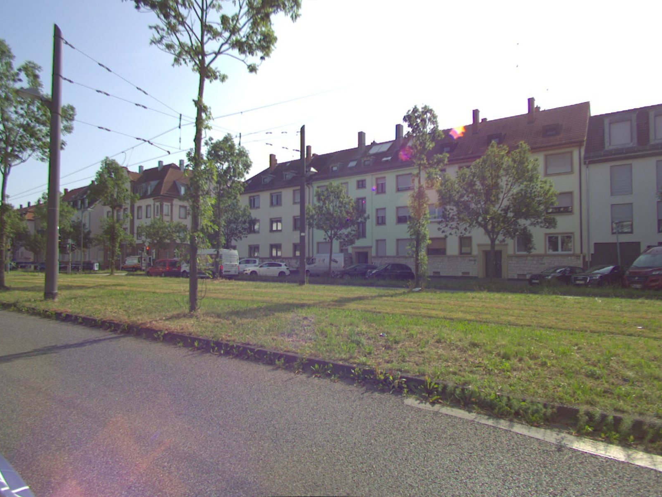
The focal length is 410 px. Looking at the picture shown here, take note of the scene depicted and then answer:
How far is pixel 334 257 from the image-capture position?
1645 inches

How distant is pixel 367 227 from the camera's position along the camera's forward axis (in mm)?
42899

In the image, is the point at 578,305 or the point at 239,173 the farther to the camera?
the point at 239,173

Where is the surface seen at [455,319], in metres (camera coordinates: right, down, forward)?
(2.69, 1.49, 9.07)

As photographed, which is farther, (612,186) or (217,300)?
(612,186)

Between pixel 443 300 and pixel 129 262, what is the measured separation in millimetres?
61038

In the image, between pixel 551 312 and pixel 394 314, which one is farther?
pixel 551 312

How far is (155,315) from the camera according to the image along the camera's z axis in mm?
9480

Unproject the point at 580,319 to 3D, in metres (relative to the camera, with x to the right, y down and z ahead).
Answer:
(5.34, 1.49, 9.10)

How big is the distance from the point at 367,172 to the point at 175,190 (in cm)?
3937

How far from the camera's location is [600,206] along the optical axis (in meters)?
31.6

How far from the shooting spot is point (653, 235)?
97.9 ft

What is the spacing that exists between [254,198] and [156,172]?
3360 centimetres

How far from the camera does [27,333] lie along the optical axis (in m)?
8.14

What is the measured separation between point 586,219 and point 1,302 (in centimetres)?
3578

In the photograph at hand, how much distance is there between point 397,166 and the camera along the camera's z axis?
4139 cm

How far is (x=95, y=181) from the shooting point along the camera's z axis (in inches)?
1289

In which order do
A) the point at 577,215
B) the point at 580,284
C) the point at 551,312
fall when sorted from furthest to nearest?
the point at 577,215 → the point at 580,284 → the point at 551,312

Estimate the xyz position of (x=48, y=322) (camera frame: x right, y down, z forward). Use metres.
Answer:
(-6.75, 1.71, 9.59)

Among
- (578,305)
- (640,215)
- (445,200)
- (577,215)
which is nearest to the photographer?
(578,305)

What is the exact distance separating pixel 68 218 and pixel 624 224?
162ft

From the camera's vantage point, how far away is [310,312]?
9858 mm

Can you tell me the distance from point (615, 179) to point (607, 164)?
4.13 ft
